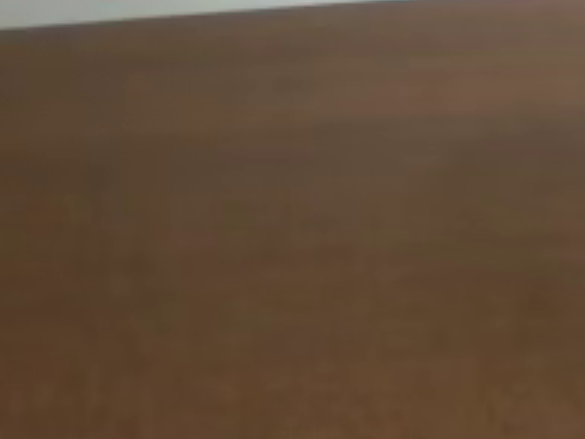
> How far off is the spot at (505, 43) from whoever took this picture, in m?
0.547
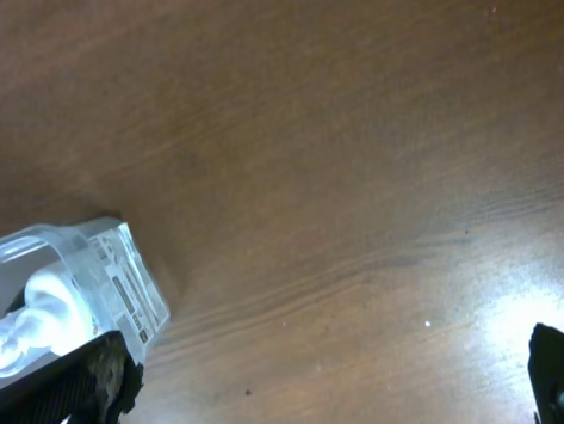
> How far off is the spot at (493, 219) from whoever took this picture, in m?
0.323
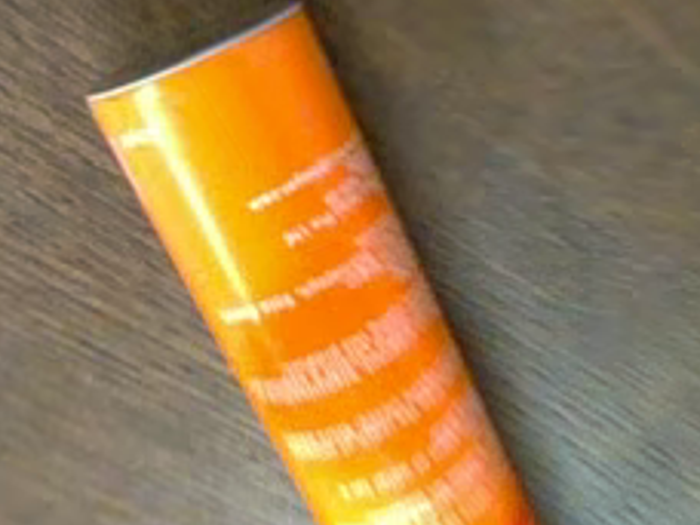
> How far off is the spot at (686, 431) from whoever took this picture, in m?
0.164
